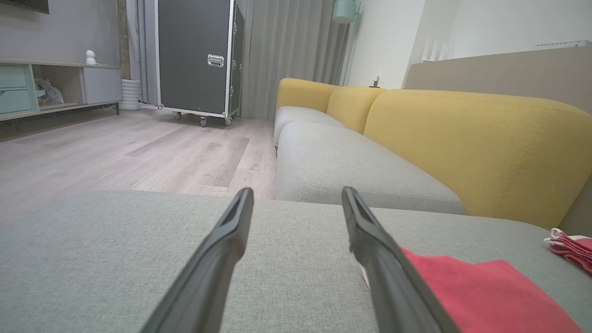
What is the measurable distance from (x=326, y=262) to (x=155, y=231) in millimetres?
224

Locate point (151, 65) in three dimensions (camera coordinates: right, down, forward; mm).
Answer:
(-2011, -1547, 3094)

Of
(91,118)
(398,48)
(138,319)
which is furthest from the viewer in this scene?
(91,118)

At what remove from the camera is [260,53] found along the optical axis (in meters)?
3.295

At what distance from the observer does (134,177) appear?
118.7cm

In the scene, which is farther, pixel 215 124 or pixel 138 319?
pixel 215 124

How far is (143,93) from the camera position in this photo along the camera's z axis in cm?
322.7

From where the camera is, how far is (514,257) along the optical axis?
34.4 centimetres

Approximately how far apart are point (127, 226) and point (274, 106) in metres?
3.485

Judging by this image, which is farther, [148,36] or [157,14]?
[148,36]

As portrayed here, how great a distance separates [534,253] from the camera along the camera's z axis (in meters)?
0.371

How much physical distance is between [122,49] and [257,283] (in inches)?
132.91

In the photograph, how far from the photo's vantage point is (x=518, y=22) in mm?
1160

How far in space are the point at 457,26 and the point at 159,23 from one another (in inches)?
100.27

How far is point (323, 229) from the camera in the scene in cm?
34.7

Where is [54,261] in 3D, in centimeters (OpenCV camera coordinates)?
(-25.5, 9.0, 22.4)

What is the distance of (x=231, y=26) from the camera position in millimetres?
2166

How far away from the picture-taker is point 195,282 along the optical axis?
0.061 m

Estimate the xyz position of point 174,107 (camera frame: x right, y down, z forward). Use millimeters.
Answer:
(-1288, -738, 2382)

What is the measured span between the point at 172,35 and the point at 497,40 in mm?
2610

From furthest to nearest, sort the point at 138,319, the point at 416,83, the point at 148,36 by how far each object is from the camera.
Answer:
the point at 148,36 > the point at 416,83 > the point at 138,319

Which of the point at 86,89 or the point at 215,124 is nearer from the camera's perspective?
the point at 86,89

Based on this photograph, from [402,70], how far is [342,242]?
1.936 meters
